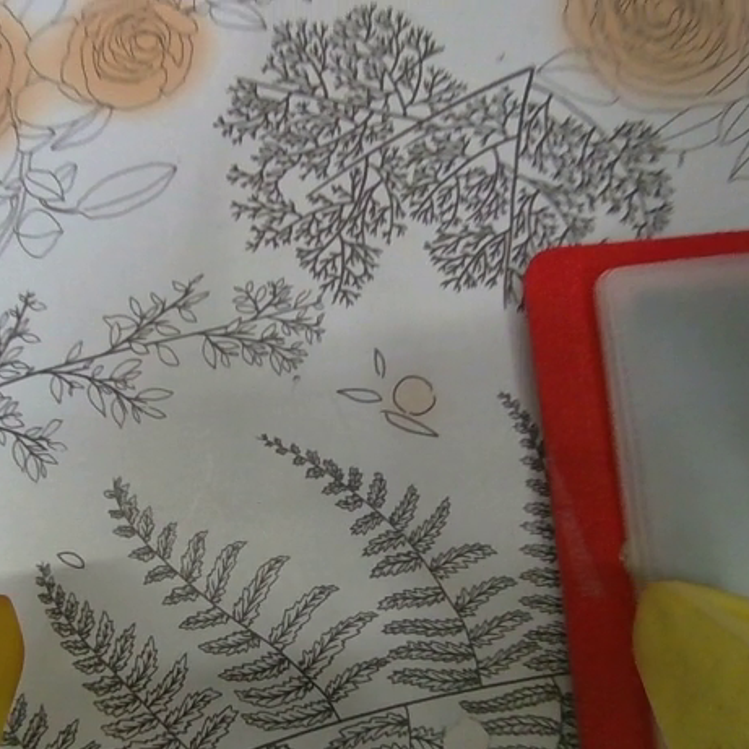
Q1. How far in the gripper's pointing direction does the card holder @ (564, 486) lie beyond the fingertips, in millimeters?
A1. It's 19 mm.

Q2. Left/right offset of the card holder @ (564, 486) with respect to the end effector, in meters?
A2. Roughly 0.040 m right.

